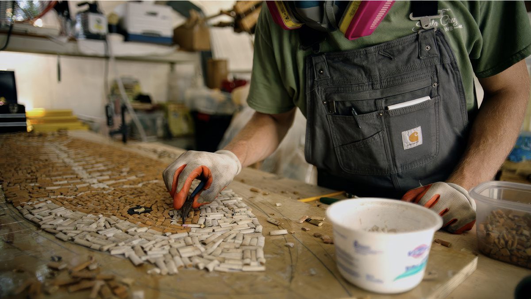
between the orange and white glove seen at column 202, row 171 and the container of cigarette butts seen at column 382, row 242 which is further from camera Answer: orange and white glove
I need to know which of the wooden stick seen at column 319, row 196 and the cardboard box seen at column 193, row 37 is farther from the camera. Answer: cardboard box
How wide is the orange and white glove seen at column 202, row 171 where the fingers would close on it, in inches? Just the number. Answer: 4.1
